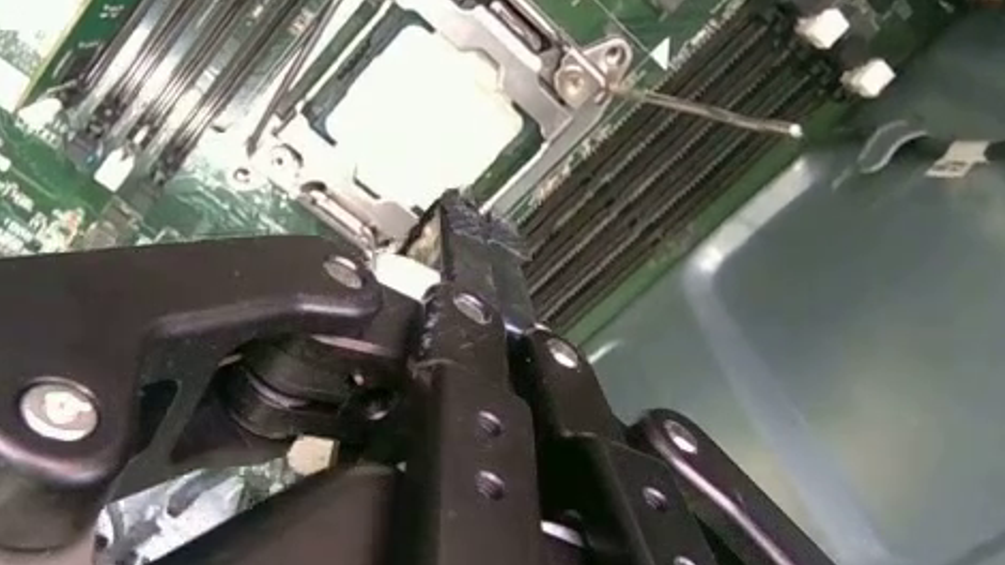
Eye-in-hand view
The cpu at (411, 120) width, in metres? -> Close to 0.047 m.
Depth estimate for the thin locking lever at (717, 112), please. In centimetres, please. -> Looks like 23.4 cm.
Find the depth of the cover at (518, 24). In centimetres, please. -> Roughly 22.1 cm.
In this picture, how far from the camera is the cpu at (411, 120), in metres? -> It's roughly 0.230 m from the lens.
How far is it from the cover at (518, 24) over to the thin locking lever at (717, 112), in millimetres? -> 62 mm or so.
